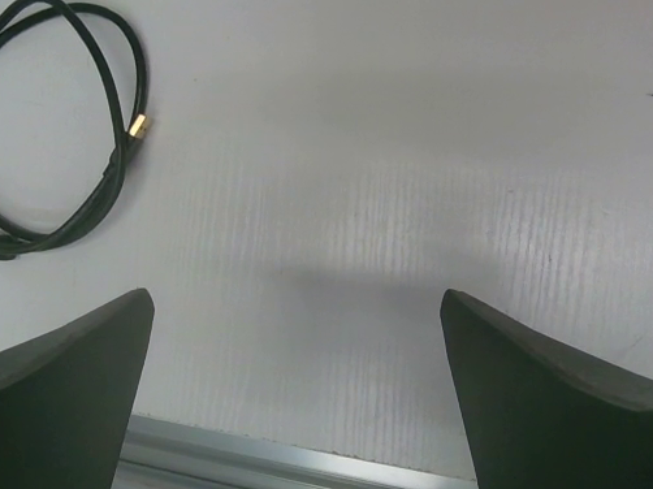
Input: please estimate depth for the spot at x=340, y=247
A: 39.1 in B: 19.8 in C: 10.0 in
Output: C: 10.0 in
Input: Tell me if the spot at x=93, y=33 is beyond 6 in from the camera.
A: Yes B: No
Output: A: Yes
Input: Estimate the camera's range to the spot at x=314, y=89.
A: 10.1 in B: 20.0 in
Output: A: 10.1 in
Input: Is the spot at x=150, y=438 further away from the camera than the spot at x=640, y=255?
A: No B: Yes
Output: B: Yes
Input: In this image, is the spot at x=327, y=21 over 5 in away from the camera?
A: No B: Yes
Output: B: Yes
